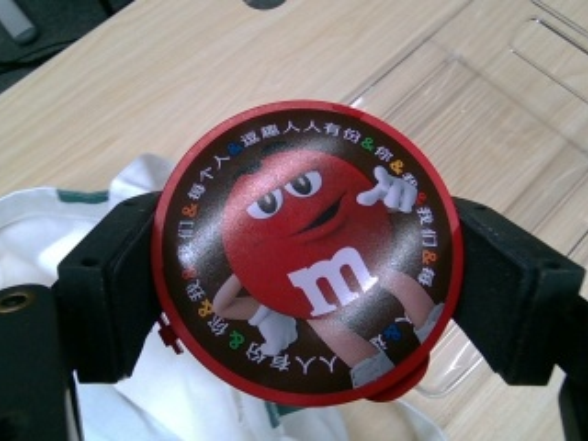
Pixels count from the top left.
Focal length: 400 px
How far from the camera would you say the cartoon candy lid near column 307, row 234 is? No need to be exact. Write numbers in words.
eighty-two millimetres
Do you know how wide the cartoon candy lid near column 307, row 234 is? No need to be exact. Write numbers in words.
sixty-four millimetres
